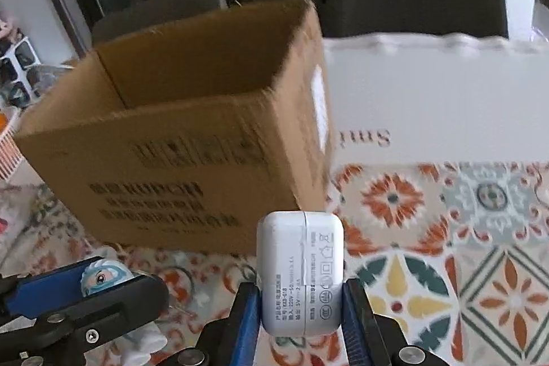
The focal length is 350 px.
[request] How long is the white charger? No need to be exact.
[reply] roughly 42 millimetres
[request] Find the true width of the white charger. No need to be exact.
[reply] roughly 28 millimetres
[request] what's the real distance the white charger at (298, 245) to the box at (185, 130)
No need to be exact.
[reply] roughly 100 millimetres
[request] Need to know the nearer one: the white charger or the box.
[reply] the white charger
